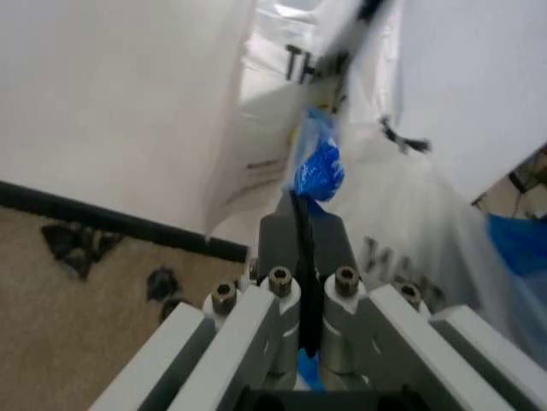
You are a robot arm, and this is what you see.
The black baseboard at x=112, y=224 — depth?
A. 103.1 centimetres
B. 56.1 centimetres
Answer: B. 56.1 centimetres
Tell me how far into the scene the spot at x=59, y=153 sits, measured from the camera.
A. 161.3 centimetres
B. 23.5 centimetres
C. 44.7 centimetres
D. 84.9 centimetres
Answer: C. 44.7 centimetres
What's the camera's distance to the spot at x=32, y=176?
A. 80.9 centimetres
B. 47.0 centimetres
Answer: B. 47.0 centimetres
